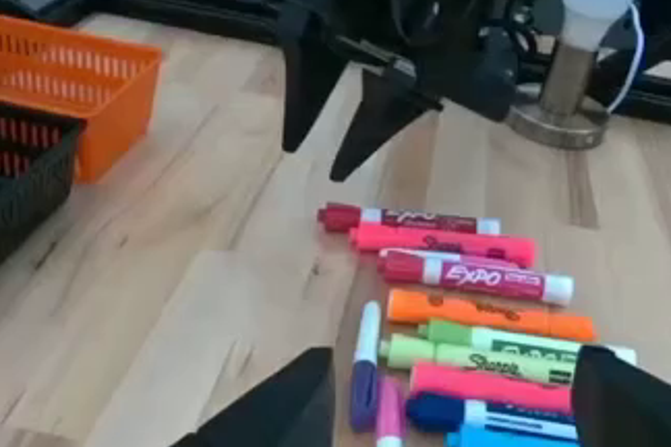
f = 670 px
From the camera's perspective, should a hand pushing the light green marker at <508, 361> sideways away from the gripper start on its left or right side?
Left

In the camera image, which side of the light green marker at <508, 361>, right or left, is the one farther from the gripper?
Right

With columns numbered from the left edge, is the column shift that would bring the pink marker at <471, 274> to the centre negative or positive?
Negative

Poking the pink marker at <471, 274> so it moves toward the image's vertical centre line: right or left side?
Right

